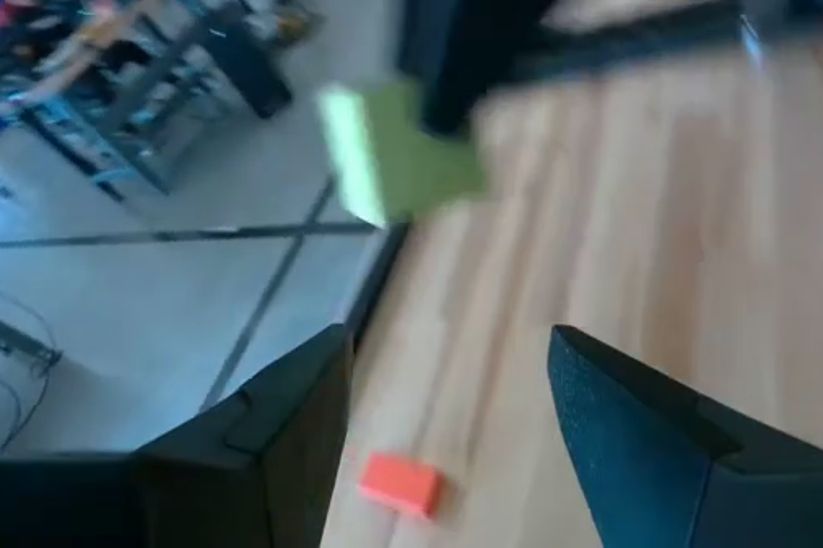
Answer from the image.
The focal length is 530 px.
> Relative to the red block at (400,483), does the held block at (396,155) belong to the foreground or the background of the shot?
the foreground
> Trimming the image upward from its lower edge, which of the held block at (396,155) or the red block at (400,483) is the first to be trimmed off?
the red block
